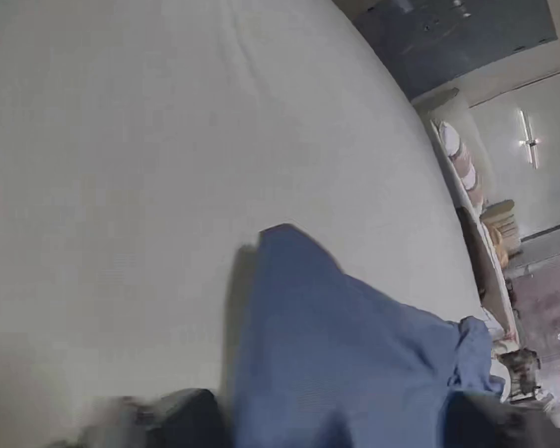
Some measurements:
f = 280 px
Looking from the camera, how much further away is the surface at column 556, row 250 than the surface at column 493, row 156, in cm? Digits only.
125
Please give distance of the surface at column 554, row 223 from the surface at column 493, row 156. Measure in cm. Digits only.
262
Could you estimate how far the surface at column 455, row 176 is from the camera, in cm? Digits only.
205
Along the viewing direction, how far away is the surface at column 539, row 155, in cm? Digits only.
275
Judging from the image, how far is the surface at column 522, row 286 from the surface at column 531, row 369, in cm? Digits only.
235
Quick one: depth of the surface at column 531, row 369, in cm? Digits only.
453
